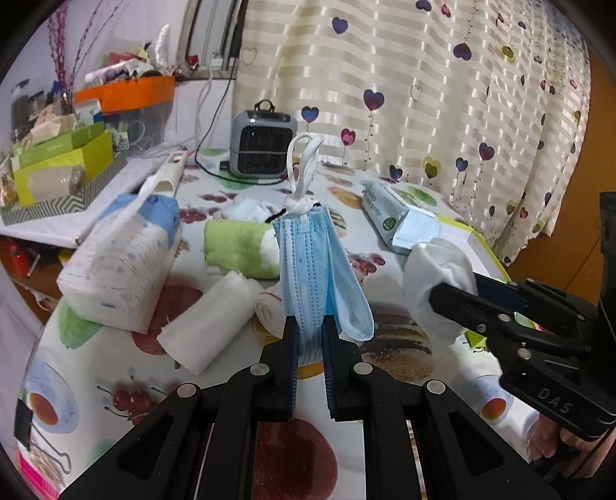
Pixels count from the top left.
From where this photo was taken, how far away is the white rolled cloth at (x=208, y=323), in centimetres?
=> 17.5cm
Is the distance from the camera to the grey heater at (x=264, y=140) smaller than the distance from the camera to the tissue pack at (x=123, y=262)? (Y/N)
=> N
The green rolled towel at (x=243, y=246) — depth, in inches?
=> 8.9in
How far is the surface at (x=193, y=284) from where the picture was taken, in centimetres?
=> 22.5cm
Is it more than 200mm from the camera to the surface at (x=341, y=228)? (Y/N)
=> Y
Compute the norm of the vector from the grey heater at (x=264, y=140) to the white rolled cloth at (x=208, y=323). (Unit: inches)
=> 13.0in
